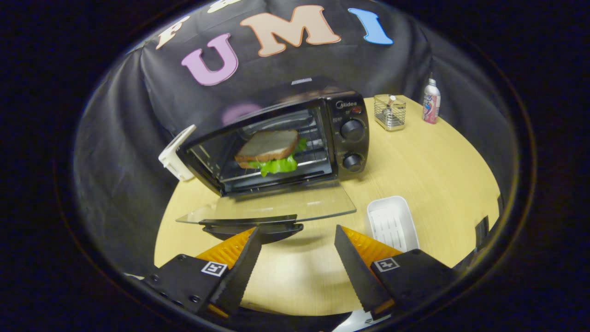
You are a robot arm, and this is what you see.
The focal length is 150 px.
Query: Which of these two is further from the camera: the empty white tray @ (392, 223), the toaster oven @ (286, 138)? Answer in a sentence.
Result: The toaster oven is further away.
Query: What's the distance to the sandwich @ (272, 152) from the camera position in centimeters? Tell me briefly.
Result: About 27.3 cm from the camera.
Query: Could you estimate how far the spot at pixel (415, 147) is from the camera in centimeters? Tell me briefly.
Result: Roughly 32.5 cm from the viewpoint.
Query: Determine whether the spot at pixel (402, 256) is located at a distance greater than 5 cm from the camera.
Result: Yes
Query: Depth order question: does the spot at pixel (252, 66) come after the spot at pixel (259, 211) going away from the camera?
Result: Yes
Query: Depth to the spot at pixel (256, 147), please. Report lengths in centimeters. Answer in a sentence.
Result: The spot at pixel (256, 147) sits about 30.1 cm away.
